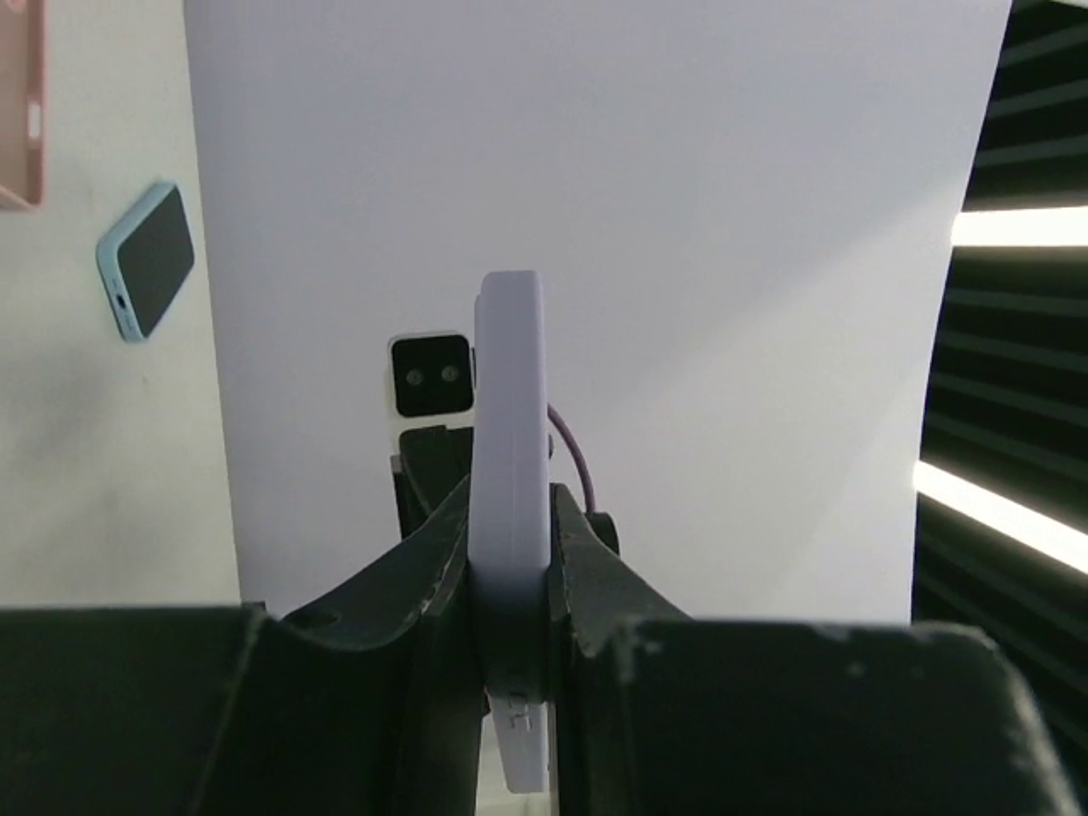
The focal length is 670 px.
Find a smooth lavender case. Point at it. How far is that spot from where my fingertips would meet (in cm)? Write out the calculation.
Where the fingertips would meet: pixel (518, 492), depth ≈ 14.9 cm
Smooth lavender case: pixel (510, 493), depth ≈ 10.4 cm
Forward = object depth - fingertip depth = 10.4 - 14.9 = -4.5 cm
Right of the fingertips ≈ 0.0 cm
Down from the fingertips ≈ -0.5 cm
Distance = √(forward² + right² + down²) = √((-4.5)² + 0.0² + (-0.5)²) = 4.5 cm
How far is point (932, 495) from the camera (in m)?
2.412
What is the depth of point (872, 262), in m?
0.874
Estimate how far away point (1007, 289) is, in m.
2.220
